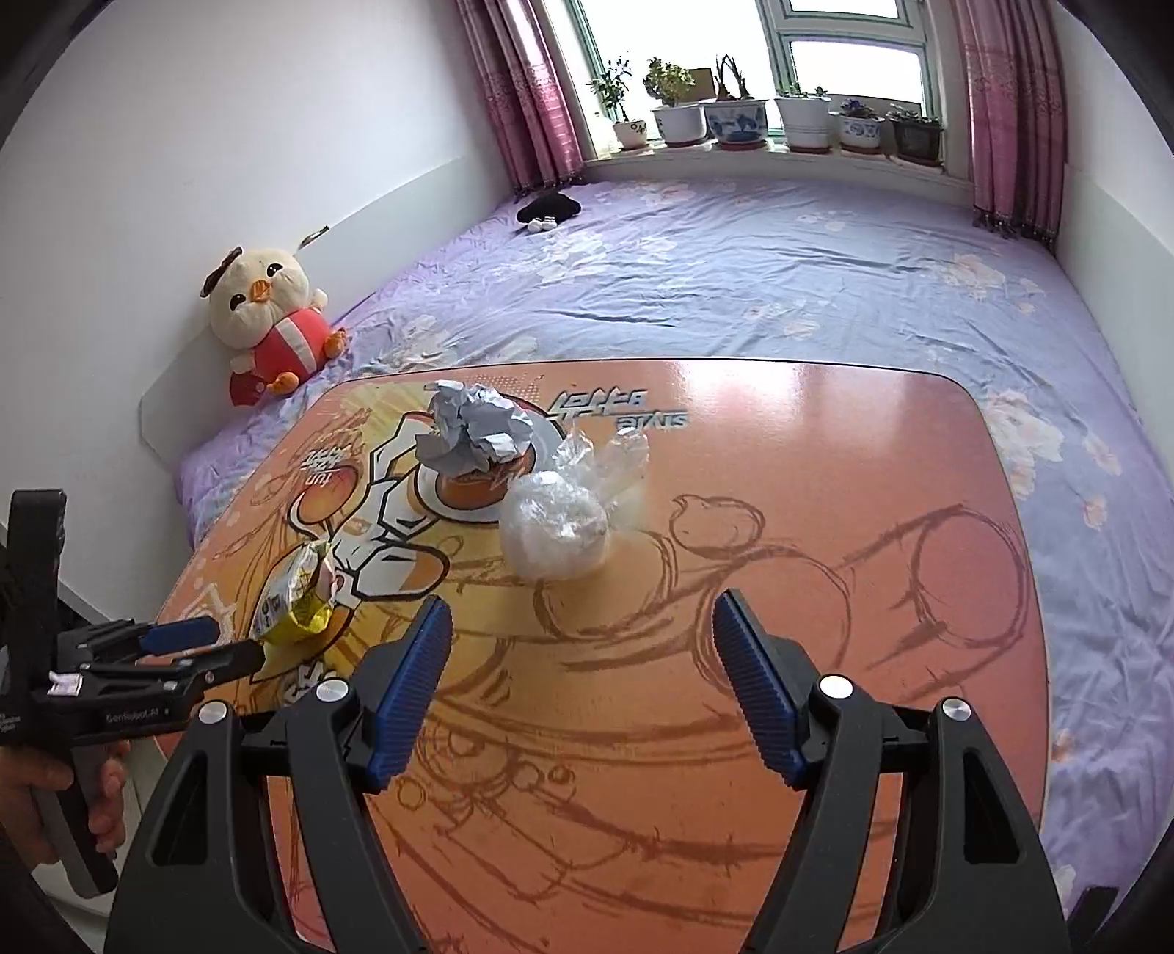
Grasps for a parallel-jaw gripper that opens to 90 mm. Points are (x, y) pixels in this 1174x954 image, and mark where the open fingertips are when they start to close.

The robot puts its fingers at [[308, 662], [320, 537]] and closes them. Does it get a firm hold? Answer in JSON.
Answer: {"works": true}

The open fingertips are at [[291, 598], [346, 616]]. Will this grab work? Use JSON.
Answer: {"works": true}

